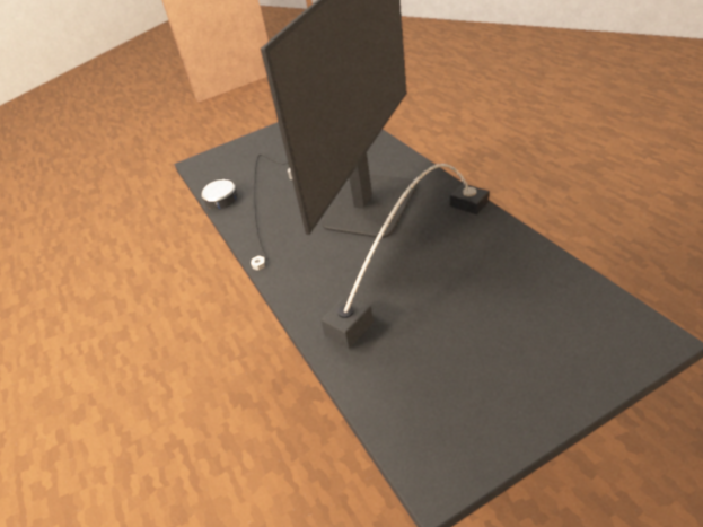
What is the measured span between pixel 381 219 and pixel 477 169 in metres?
1.304

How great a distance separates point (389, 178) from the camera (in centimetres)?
134.9

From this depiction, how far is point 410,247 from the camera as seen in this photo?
116.8 cm

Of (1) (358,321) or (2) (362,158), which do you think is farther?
(2) (362,158)

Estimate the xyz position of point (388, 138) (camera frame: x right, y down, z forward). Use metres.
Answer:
(0.100, -0.340, 1.512)

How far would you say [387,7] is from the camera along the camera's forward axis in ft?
3.865

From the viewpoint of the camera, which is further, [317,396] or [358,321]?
[317,396]

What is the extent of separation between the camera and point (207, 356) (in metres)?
1.831

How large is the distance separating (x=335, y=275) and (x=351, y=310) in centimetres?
16.5

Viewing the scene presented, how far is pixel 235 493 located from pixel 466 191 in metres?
0.983

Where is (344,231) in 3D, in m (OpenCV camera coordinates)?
(-0.016, -0.070, 1.230)

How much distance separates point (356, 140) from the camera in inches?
45.00

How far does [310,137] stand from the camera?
3.154ft

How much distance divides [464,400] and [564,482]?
2.239 ft

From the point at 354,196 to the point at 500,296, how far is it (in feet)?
1.346

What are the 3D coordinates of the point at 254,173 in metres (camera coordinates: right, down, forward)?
(-0.259, -0.240, 1.467)

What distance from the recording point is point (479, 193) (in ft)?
3.999

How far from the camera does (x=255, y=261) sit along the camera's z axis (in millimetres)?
1190

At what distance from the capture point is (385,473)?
2.652 ft

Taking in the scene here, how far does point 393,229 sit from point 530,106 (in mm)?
1857

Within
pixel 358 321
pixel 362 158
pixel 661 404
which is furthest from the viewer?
pixel 661 404

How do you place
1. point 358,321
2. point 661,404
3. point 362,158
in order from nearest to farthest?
point 358,321 < point 362,158 < point 661,404
